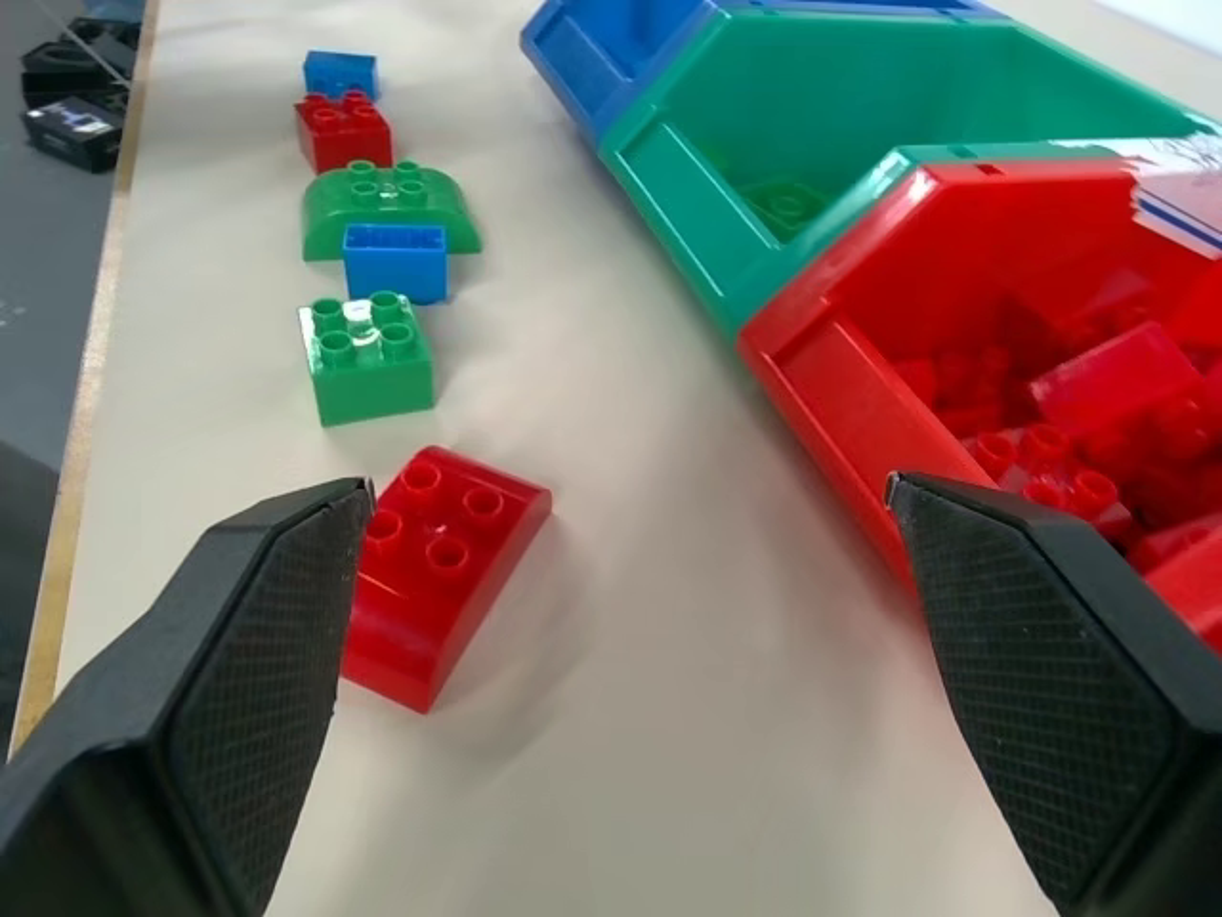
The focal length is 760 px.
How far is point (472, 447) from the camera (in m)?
0.214
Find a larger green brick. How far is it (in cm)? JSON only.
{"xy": [392, 209], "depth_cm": 26.5}
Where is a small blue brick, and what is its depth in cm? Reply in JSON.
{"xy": [396, 260], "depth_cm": 24.1}
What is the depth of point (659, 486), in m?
0.209
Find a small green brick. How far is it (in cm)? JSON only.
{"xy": [373, 356], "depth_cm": 21.0}
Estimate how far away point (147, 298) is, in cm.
24.0
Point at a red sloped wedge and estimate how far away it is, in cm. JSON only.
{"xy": [442, 575], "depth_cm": 15.9}
